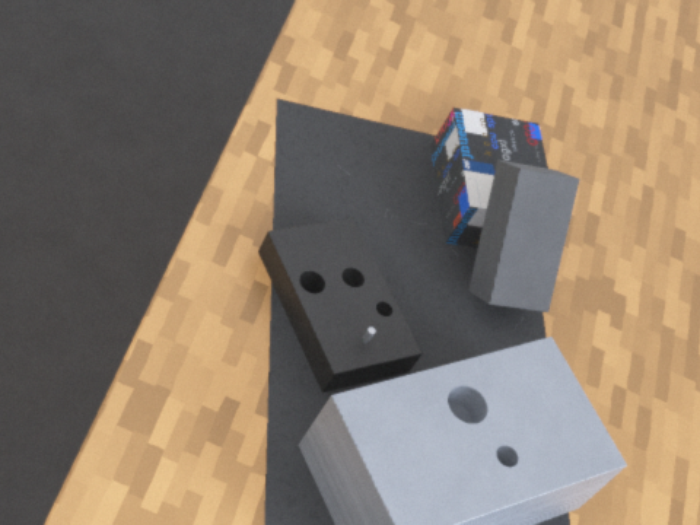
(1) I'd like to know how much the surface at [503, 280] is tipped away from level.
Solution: about 48°
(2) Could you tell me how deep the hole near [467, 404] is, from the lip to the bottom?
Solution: about 2.4 cm
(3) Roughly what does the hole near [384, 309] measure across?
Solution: about 1.4 cm
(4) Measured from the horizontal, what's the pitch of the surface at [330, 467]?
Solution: about 90°
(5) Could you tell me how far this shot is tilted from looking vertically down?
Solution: about 41°
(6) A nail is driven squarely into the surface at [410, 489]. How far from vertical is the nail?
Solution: about 0°
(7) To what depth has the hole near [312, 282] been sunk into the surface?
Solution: about 2.2 cm
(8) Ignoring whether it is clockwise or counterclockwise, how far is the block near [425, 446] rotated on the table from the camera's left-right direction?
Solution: about 26°
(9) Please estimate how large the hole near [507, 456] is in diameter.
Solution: about 1.6 cm
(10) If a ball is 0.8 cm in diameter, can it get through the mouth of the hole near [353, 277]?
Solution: yes
